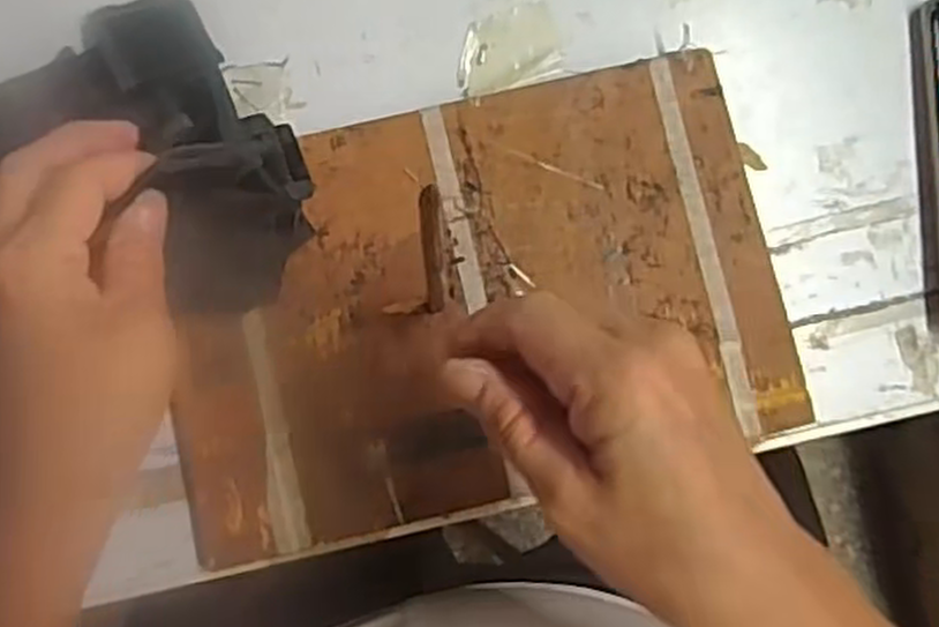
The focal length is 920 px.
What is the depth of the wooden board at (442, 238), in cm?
41.3
